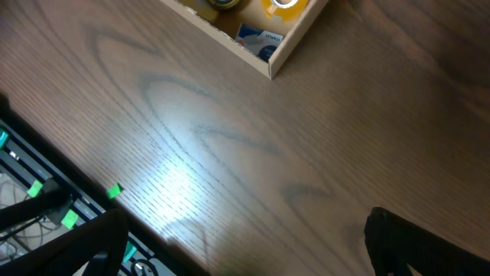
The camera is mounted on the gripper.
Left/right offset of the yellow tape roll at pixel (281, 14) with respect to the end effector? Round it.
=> Measured sideways from the fingers, the position of the yellow tape roll at pixel (281, 14) is 4 cm to the right.
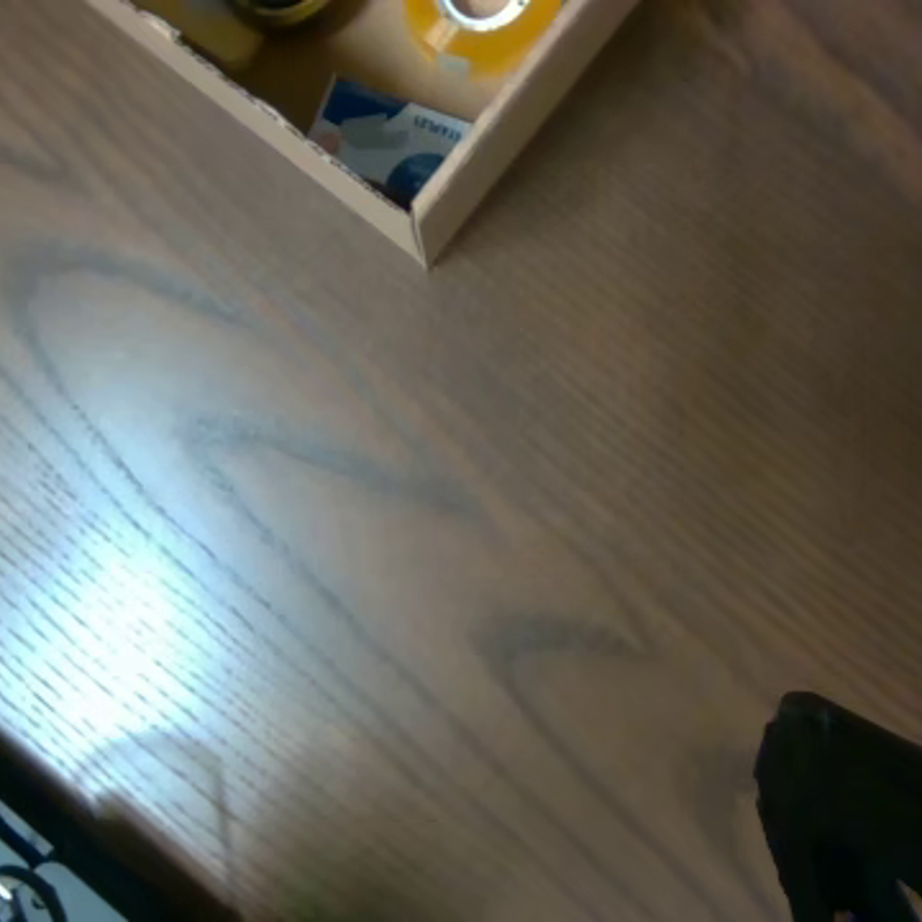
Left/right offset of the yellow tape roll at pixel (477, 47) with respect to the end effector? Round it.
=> Measured sideways from the fingers, the position of the yellow tape roll at pixel (477, 47) is 4 cm to the right.
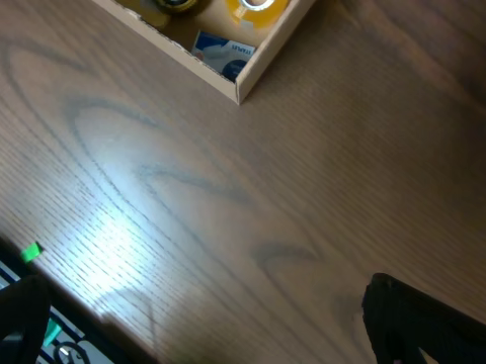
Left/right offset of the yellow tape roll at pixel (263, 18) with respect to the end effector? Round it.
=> Measured sideways from the fingers, the position of the yellow tape roll at pixel (263, 18) is 5 cm to the right.
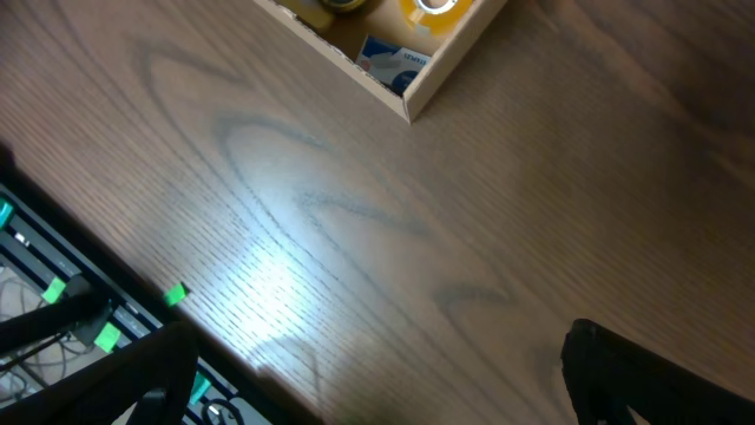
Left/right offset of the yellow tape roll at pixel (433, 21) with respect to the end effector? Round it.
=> Measured sideways from the fingers, the position of the yellow tape roll at pixel (433, 21) is 4 cm to the right.
